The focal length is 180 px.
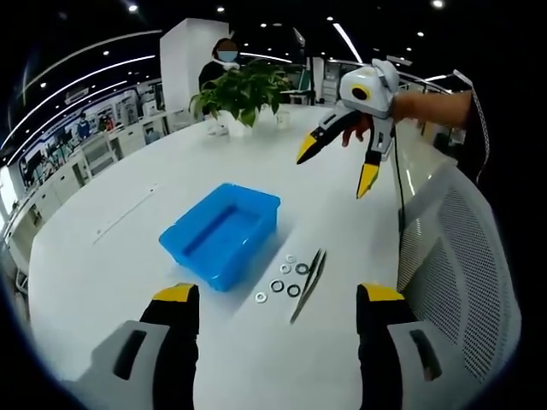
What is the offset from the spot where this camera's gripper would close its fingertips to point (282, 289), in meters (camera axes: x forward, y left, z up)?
(0.103, -0.005, -0.051)

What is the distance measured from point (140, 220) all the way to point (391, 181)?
2.103ft

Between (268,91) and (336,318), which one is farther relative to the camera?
(268,91)

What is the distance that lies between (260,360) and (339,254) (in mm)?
188

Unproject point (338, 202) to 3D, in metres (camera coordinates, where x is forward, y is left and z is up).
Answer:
(0.360, -0.130, 0.005)

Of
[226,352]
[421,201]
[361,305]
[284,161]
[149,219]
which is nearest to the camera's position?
[361,305]

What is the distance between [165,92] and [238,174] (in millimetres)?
3671

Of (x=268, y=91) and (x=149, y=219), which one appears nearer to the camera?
(x=149, y=219)

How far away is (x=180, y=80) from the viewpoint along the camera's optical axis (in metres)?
2.28

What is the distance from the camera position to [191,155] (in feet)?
1.97

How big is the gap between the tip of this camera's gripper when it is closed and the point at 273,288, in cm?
11.6

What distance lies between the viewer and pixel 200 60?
2.21 metres

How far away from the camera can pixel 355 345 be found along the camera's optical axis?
0.15 m

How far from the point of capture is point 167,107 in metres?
2.73

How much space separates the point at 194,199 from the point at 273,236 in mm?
210

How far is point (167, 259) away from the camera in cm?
25.0

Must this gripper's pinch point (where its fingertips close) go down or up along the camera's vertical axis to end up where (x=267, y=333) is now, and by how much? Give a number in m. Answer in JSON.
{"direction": "down", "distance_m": 0.090}

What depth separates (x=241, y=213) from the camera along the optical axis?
0.34 m

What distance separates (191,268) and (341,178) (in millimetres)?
396

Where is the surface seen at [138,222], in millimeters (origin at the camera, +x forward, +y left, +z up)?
(316, 307, -38)

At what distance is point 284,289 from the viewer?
21.8 centimetres

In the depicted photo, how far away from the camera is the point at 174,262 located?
247mm

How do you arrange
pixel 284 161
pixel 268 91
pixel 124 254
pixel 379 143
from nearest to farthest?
pixel 379 143 → pixel 124 254 → pixel 284 161 → pixel 268 91

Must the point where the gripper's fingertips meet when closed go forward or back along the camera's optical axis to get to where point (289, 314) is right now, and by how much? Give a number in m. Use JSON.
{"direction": "forward", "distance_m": 0.074}

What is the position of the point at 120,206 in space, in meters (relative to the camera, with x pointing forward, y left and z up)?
(0.363, 0.432, -0.003)

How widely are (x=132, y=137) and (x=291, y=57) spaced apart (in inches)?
209.71

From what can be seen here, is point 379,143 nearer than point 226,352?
No
